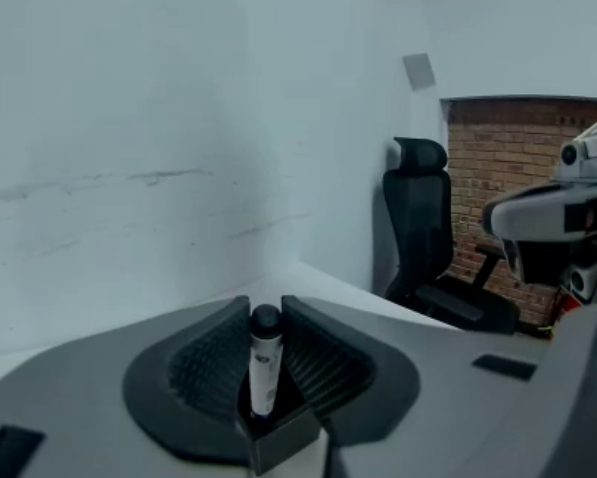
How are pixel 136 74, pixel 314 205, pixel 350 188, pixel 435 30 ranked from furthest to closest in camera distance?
1. pixel 435 30
2. pixel 350 188
3. pixel 314 205
4. pixel 136 74

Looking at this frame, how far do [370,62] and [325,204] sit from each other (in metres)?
0.632

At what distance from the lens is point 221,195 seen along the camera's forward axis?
436mm

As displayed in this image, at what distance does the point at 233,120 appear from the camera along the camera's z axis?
1.310 feet

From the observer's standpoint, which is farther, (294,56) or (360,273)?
(360,273)

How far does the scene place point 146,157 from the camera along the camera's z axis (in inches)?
12.00

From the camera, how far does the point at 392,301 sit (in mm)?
973

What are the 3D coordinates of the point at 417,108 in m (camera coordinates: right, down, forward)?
(0.746, -0.737, 1.130)

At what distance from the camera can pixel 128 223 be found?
31.8 centimetres

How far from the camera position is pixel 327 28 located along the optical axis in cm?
50.8

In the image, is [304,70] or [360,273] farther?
[360,273]

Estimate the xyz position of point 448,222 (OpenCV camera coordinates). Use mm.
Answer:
(780, -58, 1079)

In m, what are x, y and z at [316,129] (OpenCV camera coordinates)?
(0.058, -0.309, 0.584)

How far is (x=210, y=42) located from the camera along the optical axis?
30.2 centimetres

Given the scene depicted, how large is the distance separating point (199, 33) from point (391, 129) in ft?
3.053

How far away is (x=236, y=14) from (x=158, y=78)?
244 millimetres

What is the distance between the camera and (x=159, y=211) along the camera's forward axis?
1.158 feet

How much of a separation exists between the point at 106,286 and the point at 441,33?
5.986ft

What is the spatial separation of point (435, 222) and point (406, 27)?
1081 millimetres

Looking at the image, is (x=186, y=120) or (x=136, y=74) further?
(x=186, y=120)

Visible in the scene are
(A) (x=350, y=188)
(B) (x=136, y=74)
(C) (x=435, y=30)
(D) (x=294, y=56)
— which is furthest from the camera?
(C) (x=435, y=30)

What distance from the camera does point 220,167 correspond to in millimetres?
413

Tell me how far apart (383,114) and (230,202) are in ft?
2.697
